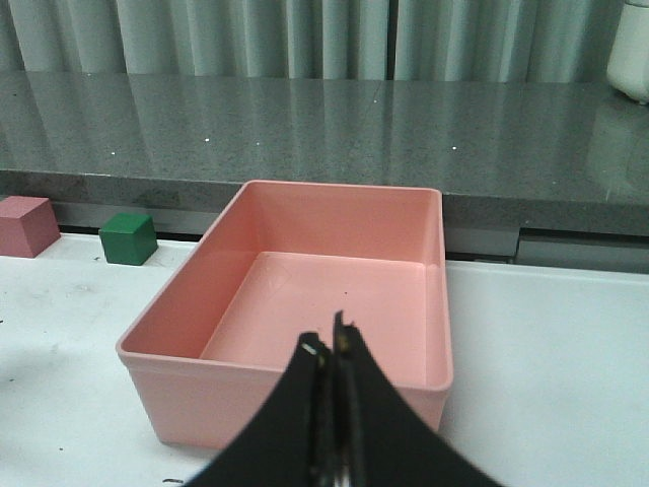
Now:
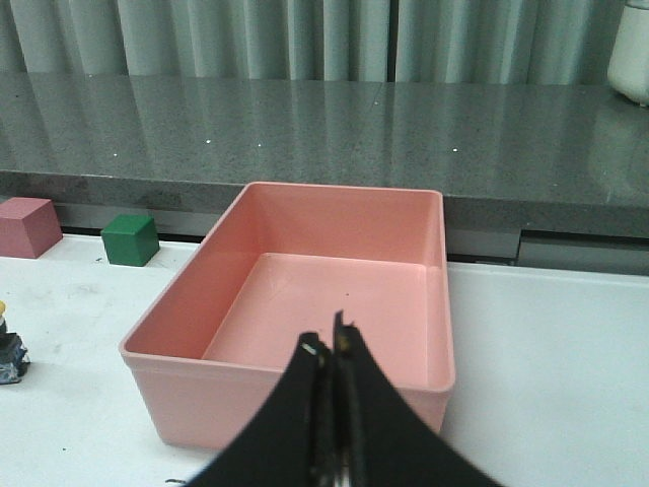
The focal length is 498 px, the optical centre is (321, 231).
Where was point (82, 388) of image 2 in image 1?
[80, 387]
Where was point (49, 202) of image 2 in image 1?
[46, 201]
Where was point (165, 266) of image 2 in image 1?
[163, 265]
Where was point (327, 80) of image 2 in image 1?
[326, 79]
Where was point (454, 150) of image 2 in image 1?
[454, 148]
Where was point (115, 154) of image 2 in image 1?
[113, 153]
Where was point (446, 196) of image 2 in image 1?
[445, 194]
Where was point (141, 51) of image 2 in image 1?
[140, 49]
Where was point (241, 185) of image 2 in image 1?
[240, 183]
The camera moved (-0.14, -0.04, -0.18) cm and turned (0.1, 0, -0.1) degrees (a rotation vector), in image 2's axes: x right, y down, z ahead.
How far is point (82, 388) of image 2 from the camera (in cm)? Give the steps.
Match in image 1: (80, 387)
Lens distortion: small
With the camera's turn undone = (80, 387) rotated by (-0.1, 0, 0.1) degrees = (80, 388)
Disparity in x = 80 - 82 = -2 px, too small to triangulate
Estimated depth ≈ 46.7 cm
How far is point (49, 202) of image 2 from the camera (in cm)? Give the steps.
Match in image 1: (46, 201)
Lens distortion: small
With the camera's turn undone = (46, 201) rotated by (-0.1, 0, 0.1) degrees = (46, 201)
Disparity in x = 46 - 49 = -3 px, too small to triangulate
Estimated depth ≈ 69.1 cm
